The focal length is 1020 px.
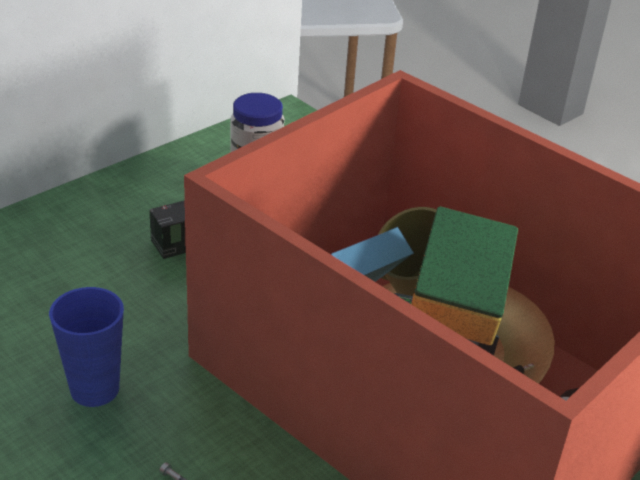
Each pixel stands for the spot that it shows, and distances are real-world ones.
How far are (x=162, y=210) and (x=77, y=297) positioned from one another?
22.1 centimetres

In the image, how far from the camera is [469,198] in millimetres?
1075

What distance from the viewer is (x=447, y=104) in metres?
1.041

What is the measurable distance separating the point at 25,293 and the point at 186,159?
1.024ft

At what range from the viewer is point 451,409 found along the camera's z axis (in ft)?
2.561

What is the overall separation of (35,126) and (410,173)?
0.440 m

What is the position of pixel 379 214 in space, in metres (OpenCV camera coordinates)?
(0.068, -0.029, 1.167)

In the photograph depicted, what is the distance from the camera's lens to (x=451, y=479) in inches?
32.18

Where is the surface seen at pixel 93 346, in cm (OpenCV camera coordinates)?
(-20.3, 9.5, 91.7)

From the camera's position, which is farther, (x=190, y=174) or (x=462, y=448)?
(x=190, y=174)

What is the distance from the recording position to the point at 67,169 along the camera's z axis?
125.7cm

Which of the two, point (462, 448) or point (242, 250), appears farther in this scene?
point (242, 250)

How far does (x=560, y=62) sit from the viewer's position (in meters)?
2.926

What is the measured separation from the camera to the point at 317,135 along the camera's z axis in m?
1.004

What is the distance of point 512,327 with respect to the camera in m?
1.015

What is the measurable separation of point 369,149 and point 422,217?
119 millimetres

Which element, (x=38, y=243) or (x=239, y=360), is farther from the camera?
(x=38, y=243)
